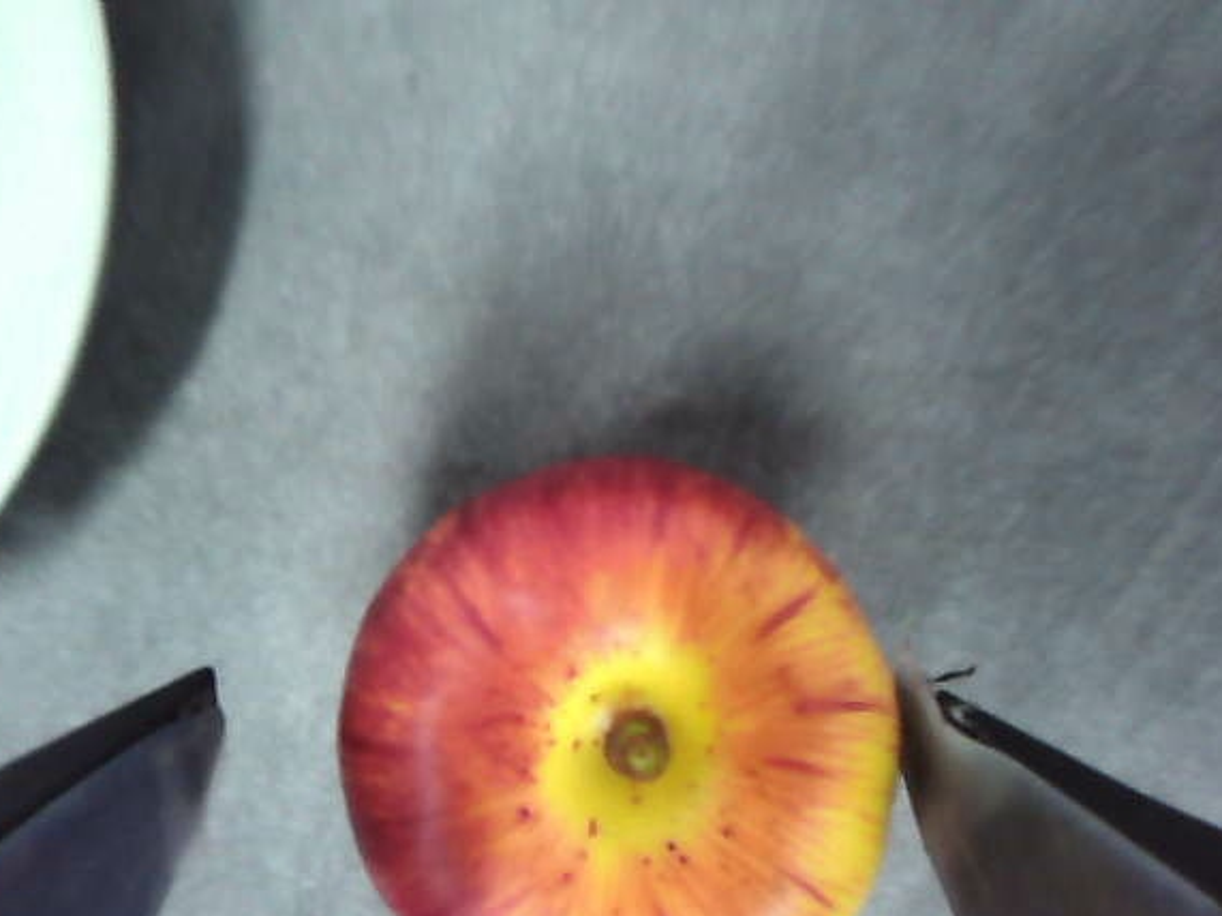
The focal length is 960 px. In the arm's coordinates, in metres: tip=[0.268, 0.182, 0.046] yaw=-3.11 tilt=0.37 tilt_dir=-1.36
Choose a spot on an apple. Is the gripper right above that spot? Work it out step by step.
Apple: at (625, 737)
Spot straight below the gripper: (566, 697)
Gap right in the picture ≈ 0.008 m
Gap up in the picture ≈ 0.001 m
Picture right, in the arm's axes = (cos(yaw), sin(yaw)) = (cos(-3.11), sin(-3.11)) = (-1.000, -0.032)
Picture up, in the arm's axes = (-sin(yaw), cos(yaw)) = (0.032, -1.000)
Move = gap right · picture right + gap up · picture up = 0.008 · (-1.000, -0.032) + 0.001 · (0.032, -1.000) = (-0.008, -0.001) m
Target = tip + move = (0.268, 0.182) + (-0.008, -0.001) = (0.260, 0.181) m
Distance to move = √((-0.008)² + (-0.001)²) = 0.008 m
Lined up (within 0.02 m)? 0.008 < 0.02, so yes
